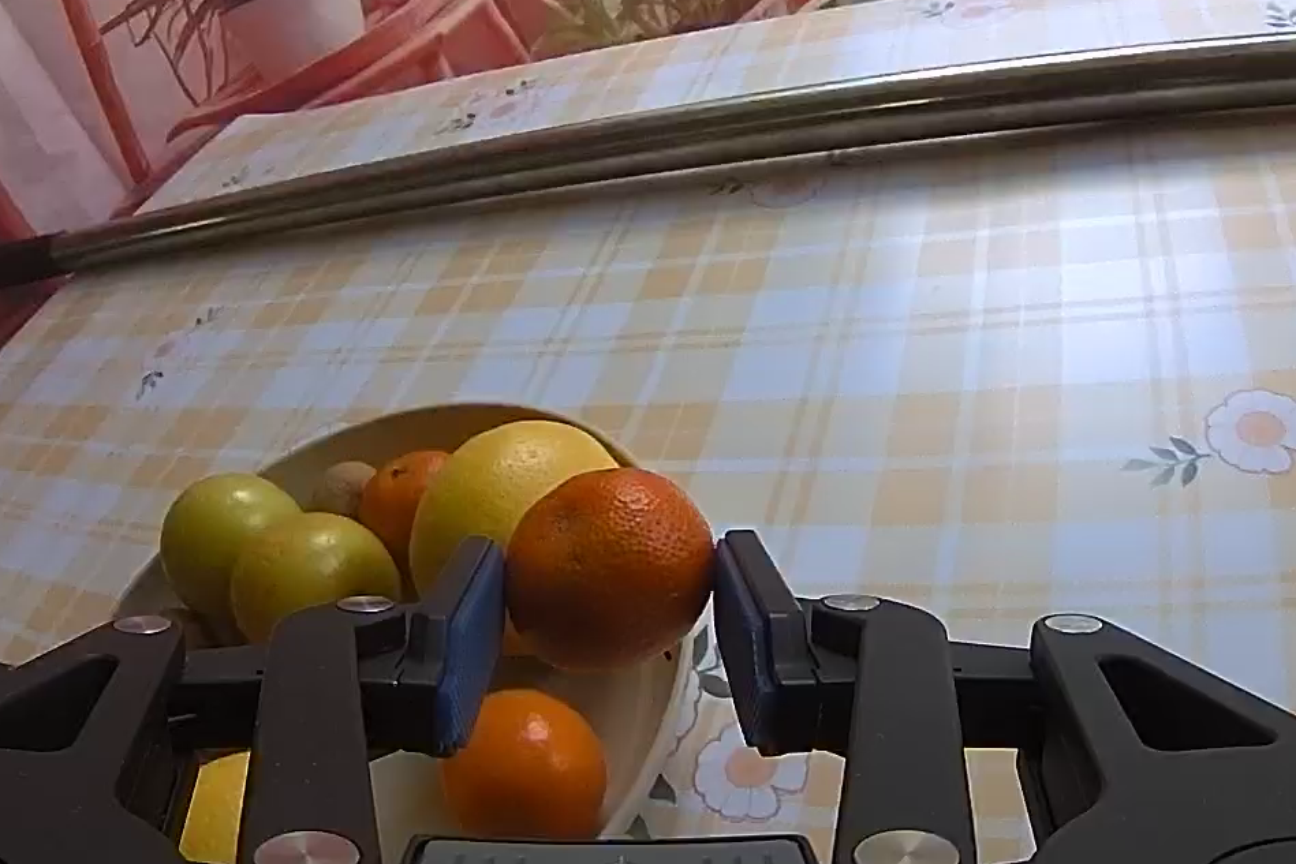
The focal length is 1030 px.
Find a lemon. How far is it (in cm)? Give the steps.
Position in the image: (500, 471)
Opposite edges: (408, 549), (577, 428)
Apparent span = √((577 − 408)² + (549 − 428)²) = 208 px
Actual span ≈ 5.2 cm
Depth = focal length × actual span / apparent span = 1030 × 5.2 / 208 = 25.8 cm
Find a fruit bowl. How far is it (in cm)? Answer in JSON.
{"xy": [628, 704], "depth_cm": 22.2}
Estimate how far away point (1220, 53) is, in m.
0.319
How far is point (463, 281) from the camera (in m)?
0.438
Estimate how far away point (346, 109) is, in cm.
70.4
